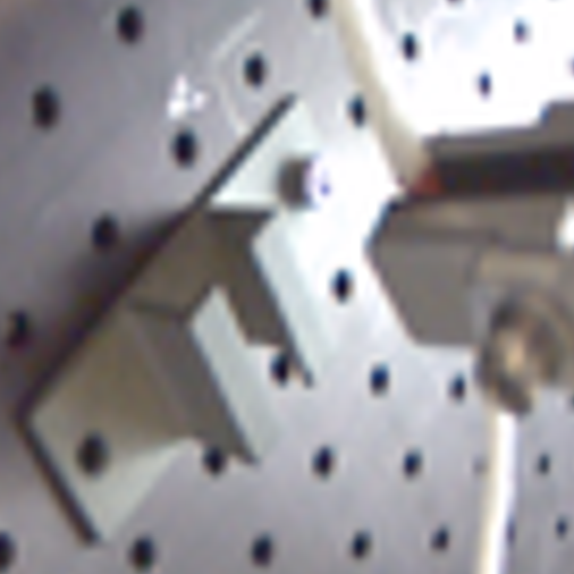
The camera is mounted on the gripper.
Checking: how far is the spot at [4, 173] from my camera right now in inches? It's 6.7 in away.
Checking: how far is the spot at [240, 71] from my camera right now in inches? It's 8.1 in away.
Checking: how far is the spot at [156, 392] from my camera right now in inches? It's 7.5 in away.
